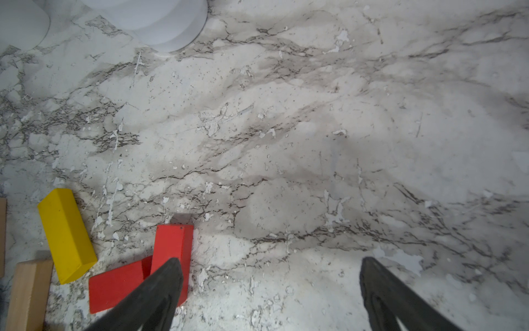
(1) The yellow block at <69, 240>, left or right of the fingertips, and how much?
Solution: 7.8 inches to the left
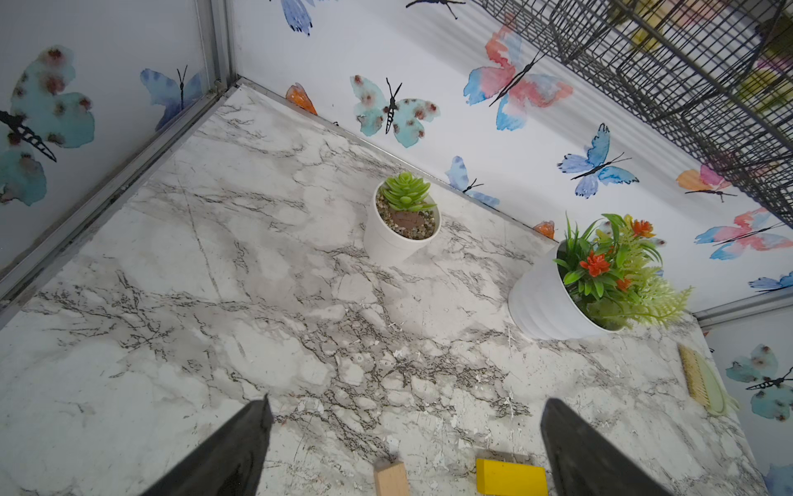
(2) The yellow block at <502, 479>, left or right of the fingertips, and how much?
Solution: 4.6 inches to the right
